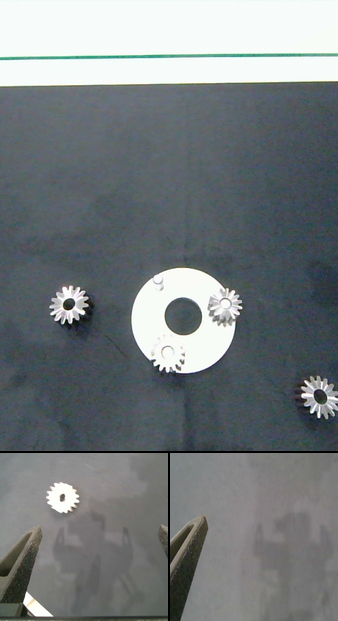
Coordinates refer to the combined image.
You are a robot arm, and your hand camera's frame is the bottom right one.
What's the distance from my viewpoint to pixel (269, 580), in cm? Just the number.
37.7

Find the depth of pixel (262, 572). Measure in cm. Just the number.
37.8

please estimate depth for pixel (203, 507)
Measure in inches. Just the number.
15.0

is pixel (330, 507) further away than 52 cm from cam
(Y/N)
N

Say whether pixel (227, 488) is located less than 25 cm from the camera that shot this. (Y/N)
N

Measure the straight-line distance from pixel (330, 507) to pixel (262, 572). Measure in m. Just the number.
0.165

